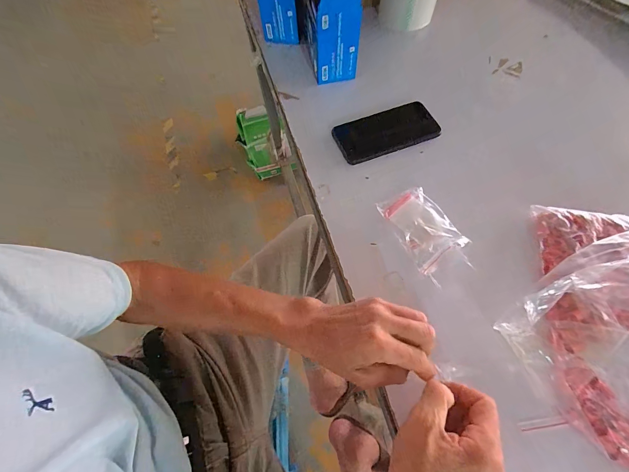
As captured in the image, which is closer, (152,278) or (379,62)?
(152,278)

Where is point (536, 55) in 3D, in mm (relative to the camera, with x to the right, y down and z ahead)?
(421, -343, 585)

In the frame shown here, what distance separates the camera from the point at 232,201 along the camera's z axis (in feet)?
4.951

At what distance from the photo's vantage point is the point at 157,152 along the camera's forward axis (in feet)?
5.021

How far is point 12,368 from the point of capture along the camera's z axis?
227mm

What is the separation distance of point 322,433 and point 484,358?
78.3cm

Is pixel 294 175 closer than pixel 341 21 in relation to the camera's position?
No

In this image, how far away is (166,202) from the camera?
159.5 centimetres

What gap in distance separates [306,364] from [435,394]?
1.749 ft

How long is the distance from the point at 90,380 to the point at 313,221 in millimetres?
432

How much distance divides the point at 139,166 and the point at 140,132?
0.162m

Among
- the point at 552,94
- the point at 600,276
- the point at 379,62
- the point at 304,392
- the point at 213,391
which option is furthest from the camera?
the point at 304,392

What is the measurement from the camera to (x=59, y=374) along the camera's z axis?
10.49 inches

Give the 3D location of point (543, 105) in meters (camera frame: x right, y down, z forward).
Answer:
(0.431, -0.247, 0.580)

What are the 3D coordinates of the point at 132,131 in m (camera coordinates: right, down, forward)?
(-0.878, -0.504, 1.483)

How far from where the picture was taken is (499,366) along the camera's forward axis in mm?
346

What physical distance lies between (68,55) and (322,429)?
1.546 meters

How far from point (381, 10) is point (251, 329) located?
663 millimetres

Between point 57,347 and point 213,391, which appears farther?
point 213,391

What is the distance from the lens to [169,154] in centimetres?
161.6

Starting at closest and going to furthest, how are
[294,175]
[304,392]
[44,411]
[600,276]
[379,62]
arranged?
1. [44,411]
2. [600,276]
3. [379,62]
4. [304,392]
5. [294,175]

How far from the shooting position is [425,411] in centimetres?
25.3

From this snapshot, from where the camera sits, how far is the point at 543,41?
59.8cm
